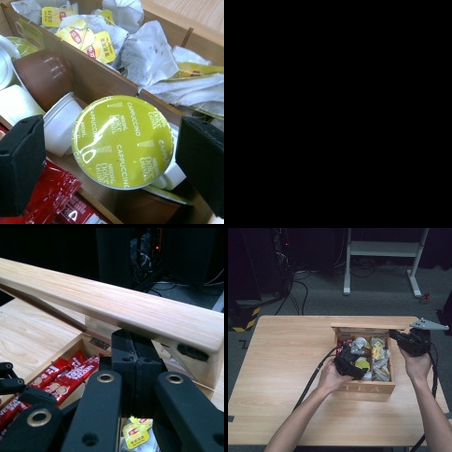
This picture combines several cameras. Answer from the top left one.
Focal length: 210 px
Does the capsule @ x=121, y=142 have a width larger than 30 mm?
yes
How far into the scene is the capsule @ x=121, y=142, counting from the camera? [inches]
4.3 in
